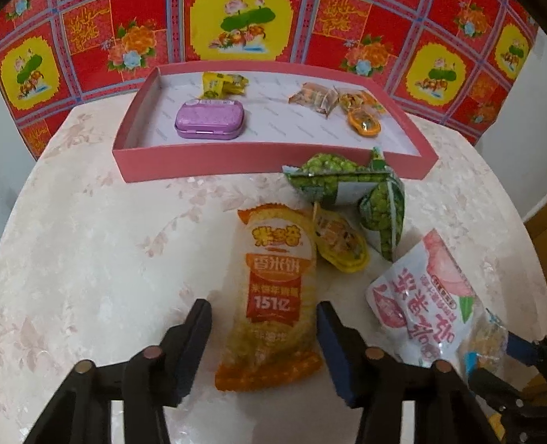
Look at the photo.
Input: The spot at pixel (239, 243) to the pink tray seen at (271, 163), how far? Round it.
Output: 7 centimeters
Input: Give me the range from the camera to the pink tray seen at (271, 163). Round it.
Output: 17 centimeters
Input: what depth is the spot at pixel (448, 206) at
Round it.
Output: 21 centimeters
Input: How far does the camera sit from the spot at pixel (193, 405)? Round it.
Output: 9 centimeters
Input: What distance is the spot at pixel (239, 243) from the camera at? Round it.
Output: 15 centimeters
Input: Could you estimate how far the spot at pixel (284, 110) is from the camera? Round it.
Output: 24 centimeters
Input: Tell me which of the spot at pixel (273, 163) and the spot at pixel (180, 283) is more distant from the lens.
Output: the spot at pixel (273, 163)
Input: Determine whether the spot at pixel (328, 344) is positioned at a distance of less than 5 centimeters from the camera.
Output: no
